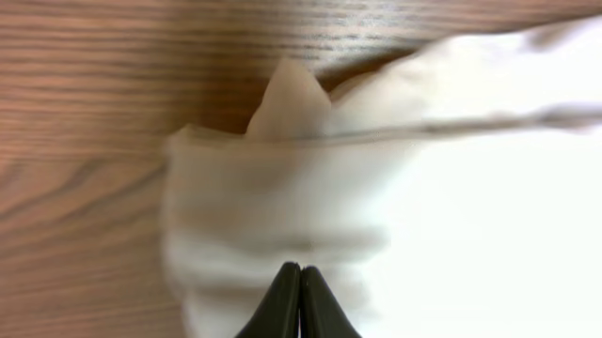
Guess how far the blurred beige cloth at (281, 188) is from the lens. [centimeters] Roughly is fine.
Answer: around 13 cm
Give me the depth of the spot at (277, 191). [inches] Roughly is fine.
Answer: around 5 in
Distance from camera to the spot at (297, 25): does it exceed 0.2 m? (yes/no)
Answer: no
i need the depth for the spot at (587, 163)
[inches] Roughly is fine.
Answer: around 5 in
